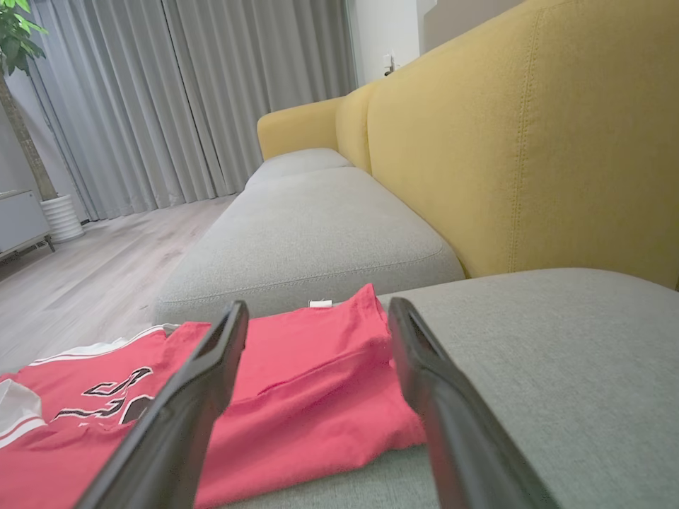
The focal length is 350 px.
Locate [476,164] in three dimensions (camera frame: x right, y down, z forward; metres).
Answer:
(0.210, -0.138, 0.565)

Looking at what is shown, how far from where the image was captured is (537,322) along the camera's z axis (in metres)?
0.312

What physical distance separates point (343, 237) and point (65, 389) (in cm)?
47.0

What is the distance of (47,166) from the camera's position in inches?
116.82

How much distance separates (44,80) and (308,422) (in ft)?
13.962

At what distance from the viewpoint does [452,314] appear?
34.0cm

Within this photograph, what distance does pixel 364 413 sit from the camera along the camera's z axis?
210 millimetres

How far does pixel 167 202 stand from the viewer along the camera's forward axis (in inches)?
138.95

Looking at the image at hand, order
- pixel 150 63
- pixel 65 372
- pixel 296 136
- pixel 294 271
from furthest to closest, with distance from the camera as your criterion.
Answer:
pixel 150 63 > pixel 296 136 > pixel 294 271 > pixel 65 372

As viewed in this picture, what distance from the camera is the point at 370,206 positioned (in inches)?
32.42

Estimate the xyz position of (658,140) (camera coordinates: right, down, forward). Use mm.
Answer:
(407, -146, 470)

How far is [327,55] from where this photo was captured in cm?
329.3

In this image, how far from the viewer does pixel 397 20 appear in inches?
72.65

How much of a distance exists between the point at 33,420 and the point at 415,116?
2.793ft

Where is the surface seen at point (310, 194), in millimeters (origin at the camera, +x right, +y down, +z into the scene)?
(-84, -171, 1019)

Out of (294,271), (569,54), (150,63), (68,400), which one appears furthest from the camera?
(150,63)

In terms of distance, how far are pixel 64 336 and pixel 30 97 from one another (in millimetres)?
3044

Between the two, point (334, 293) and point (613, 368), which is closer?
point (613, 368)

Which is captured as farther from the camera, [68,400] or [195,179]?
[195,179]

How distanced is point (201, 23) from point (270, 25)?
1.977ft

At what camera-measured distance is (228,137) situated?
11.169 ft

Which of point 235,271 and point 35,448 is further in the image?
point 235,271

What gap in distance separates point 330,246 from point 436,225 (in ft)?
0.866
